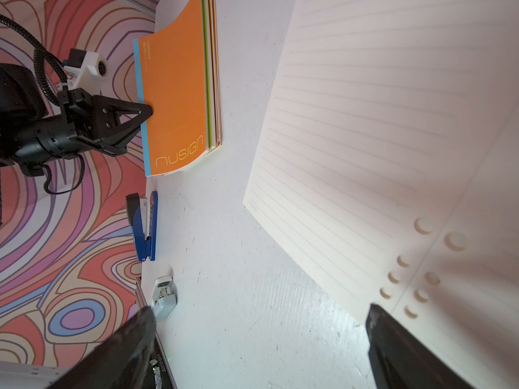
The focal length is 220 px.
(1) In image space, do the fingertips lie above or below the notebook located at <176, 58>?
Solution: Below.
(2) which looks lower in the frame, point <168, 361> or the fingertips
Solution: Point <168, 361>.
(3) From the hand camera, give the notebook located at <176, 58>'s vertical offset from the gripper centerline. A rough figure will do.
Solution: 11 centimetres up.
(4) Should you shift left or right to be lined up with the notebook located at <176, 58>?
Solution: Left.
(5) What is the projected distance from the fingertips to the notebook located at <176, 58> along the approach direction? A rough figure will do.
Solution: 33 centimetres.
